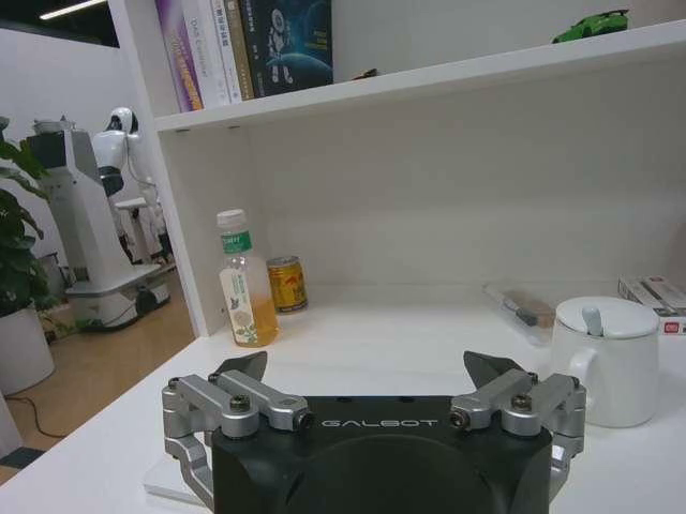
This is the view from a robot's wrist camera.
* **depth reading for the surface at (540, 236):** 690 millimeters
* **depth reading for the juice bottle at (244, 281):** 596 millimeters
* **depth reading for the surface at (487, 256):** 730 millimeters
* **depth reading for the can at (286, 283):** 715 millimeters
* **depth reading for the surface at (540, 274):** 709 millimeters
* **depth reading for the surface at (285, 416):** 137 millimeters
* **the surface at (615, 122) vs the surface at (170, 300) farther:** the surface at (170, 300)
* **the surface at (507, 413) depth estimate:** 137 millimeters
